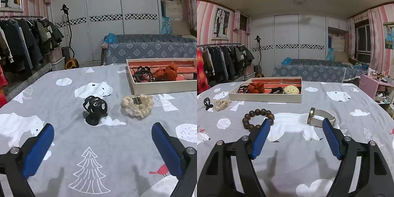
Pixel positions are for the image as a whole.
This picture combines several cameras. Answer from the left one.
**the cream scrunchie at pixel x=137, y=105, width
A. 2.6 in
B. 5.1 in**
A

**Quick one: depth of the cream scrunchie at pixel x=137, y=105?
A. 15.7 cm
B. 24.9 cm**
B

